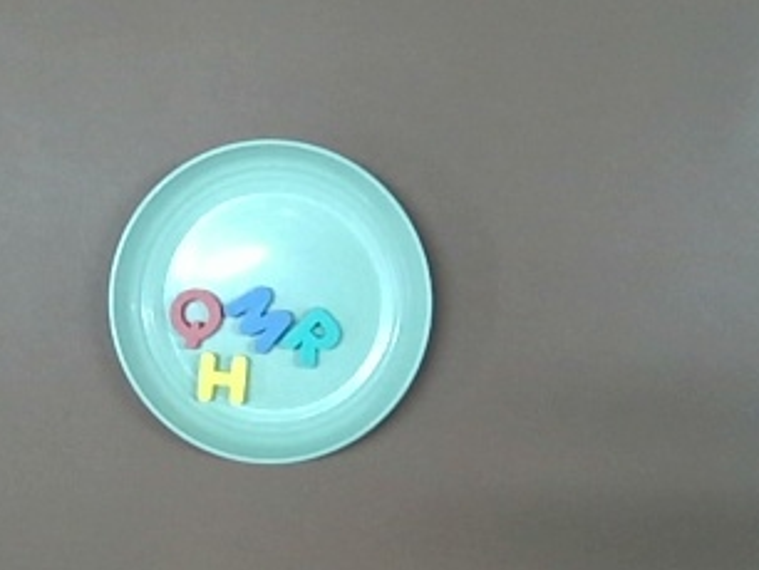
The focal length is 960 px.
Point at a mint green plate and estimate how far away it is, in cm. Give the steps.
Pixel: (286, 216)
Edges: (270, 140), (270, 462)
Size in the image = 462 - 140 = 322 px
Real size ≈ 20.0 cm
Depth = focal length · real size / size in the image = 960 · 20.0 / 322 = 59.6 cm
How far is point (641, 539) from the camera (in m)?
0.616
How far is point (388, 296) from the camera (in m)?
0.603
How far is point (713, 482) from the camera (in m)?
0.612
